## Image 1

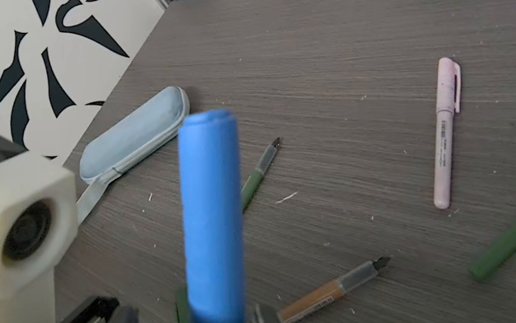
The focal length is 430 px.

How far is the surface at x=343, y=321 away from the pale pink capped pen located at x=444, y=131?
6.4 in
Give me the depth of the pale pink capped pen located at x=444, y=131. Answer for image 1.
14.8 in
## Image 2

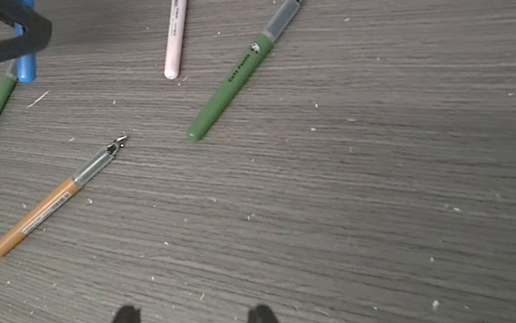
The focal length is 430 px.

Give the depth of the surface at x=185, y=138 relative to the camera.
11.2 in
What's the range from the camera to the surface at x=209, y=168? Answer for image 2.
10.7 in
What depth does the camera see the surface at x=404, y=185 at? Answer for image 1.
15.0 in
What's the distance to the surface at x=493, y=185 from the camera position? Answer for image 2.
8.7 in
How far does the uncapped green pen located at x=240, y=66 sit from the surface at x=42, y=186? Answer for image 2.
6.8 in
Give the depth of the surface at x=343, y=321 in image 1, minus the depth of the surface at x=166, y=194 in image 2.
2.9 in
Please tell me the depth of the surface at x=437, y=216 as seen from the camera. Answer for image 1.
14.0 in
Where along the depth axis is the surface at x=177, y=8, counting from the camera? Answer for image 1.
31.5 in
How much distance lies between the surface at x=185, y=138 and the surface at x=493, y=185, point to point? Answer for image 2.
6.8 in
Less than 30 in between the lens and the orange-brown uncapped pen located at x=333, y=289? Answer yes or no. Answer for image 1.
yes
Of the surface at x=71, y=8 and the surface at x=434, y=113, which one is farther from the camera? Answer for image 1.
the surface at x=71, y=8
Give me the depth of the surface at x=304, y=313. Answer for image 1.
14.2 in
